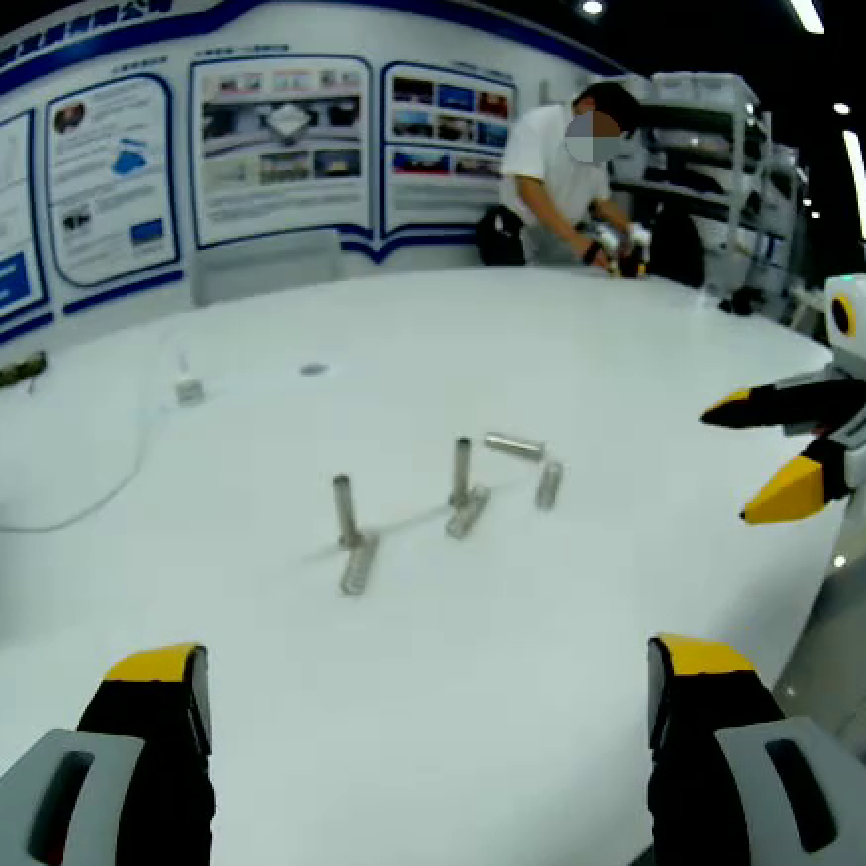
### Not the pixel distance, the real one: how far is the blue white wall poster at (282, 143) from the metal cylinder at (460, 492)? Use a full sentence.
Measured in 3D, the distance from the blue white wall poster at (282, 143) to the metal cylinder at (460, 492) is 218.2cm.

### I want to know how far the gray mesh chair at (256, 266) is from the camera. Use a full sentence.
The camera is separated from the gray mesh chair at (256, 266) by 100.6cm.

